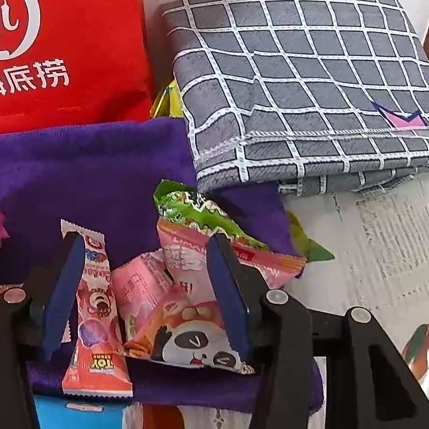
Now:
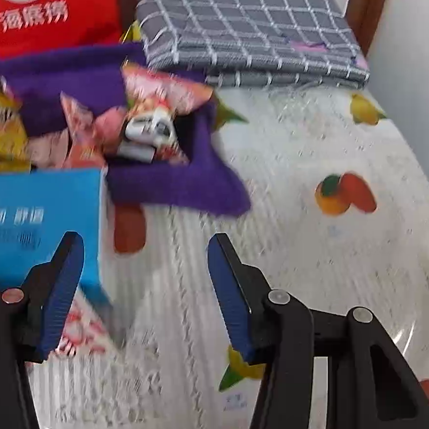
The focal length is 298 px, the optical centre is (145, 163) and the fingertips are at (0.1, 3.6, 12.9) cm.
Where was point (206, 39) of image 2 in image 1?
[286, 129]
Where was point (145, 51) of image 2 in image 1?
[191, 141]
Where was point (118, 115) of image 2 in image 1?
[150, 274]
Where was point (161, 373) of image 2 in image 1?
out of view
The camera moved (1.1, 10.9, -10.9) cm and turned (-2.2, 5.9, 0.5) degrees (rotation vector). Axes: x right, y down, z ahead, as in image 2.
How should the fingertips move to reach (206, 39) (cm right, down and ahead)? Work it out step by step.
Same point in image 1: (286, 129)
Lens distortion: too large to triangulate
Estimated depth: about 31.6 cm
Right of the camera: about 7.0 cm
Down from the camera: about -14.3 cm
Offset = (right, down, depth) - fingertips = (7.0, -14.3, 31.6) - (0.1, 3.6, 12.9) = (6.9, -17.9, 18.7) cm
If I closed now, would that point be between the fingertips? no
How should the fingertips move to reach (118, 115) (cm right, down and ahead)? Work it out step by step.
Same point in image 1: (150, 274)
Lens distortion: small
Without the rotation = (150, 274) rotated by (2.2, -5.9, -0.5) degrees = (120, 262)
Shift in y = 262 - 115 = 147 px
Pixels from centre = 262 - 163 = 99 px
Depth = (focal length * move down - pixels from centre * move ahead) / shift = (298 * 10.9 - 99 * (-10.9)) / 147 = (3248.2 - (-1079.1)) / 147 = 4327.3 / 147 = 29.4 cm
Right of the camera: about -2.7 cm
Down from the camera: about -4.9 cm
Offset = (right, down, depth) - fingertips = (-2.7, -4.9, 29.4) - (0.1, 3.6, 12.9) = (-2.8, -8.5, 16.5) cm
If I closed now, would that point be between the fingertips? no
